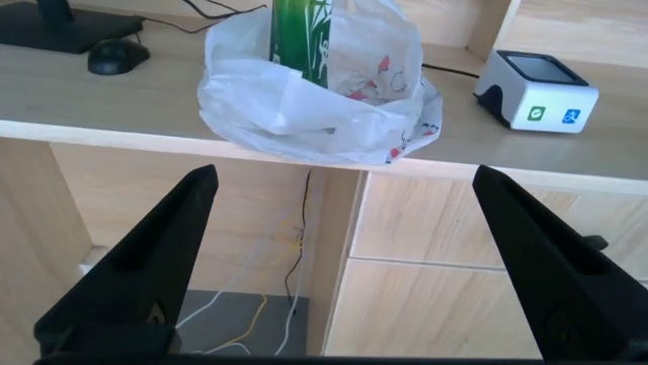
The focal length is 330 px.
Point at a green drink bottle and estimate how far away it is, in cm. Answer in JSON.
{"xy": [302, 37], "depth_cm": 31.7}
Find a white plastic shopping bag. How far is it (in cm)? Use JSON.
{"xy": [315, 96], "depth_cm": 20.1}
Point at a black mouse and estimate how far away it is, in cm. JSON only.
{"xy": [115, 56], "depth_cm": 39.5}
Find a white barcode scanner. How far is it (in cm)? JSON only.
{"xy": [535, 90], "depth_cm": 36.8}
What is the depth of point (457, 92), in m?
0.464
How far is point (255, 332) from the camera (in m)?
1.063
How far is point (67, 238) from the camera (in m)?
0.899
